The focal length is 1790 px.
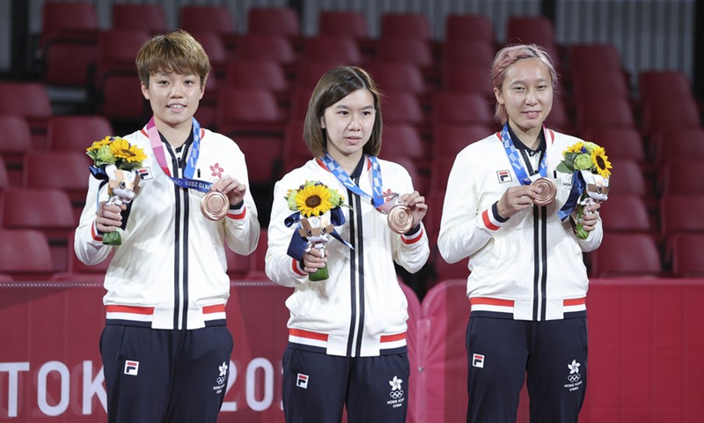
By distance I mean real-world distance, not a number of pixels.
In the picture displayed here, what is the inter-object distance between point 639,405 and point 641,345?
0.98ft

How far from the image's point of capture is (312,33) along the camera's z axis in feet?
76.8

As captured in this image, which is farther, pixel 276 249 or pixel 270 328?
pixel 270 328

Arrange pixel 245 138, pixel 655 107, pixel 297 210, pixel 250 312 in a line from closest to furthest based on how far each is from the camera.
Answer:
1. pixel 297 210
2. pixel 250 312
3. pixel 245 138
4. pixel 655 107

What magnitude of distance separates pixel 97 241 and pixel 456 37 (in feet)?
48.0

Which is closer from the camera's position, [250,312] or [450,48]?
[250,312]

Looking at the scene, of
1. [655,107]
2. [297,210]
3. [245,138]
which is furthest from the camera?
[655,107]

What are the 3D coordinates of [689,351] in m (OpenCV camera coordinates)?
(1.68, 0.70, 8.93)

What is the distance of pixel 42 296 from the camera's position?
26.6 feet

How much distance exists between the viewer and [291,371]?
6.26m

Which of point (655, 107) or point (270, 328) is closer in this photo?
point (270, 328)

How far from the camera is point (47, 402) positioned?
8.12 meters

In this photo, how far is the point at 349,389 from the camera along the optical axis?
624cm

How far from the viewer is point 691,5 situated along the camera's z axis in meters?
24.4

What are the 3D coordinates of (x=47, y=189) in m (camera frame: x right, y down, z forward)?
(-2.07, -0.15, 12.18)

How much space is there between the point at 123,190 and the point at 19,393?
253 cm

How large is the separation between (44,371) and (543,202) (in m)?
2.81

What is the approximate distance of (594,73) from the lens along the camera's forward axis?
18953mm

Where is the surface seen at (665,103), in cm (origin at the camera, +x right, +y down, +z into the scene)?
(318, -109, 1816)

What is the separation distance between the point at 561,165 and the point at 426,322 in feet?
7.21

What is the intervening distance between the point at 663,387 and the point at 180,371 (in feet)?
11.6

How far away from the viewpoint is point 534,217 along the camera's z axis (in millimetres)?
6785

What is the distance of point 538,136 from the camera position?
23.4ft
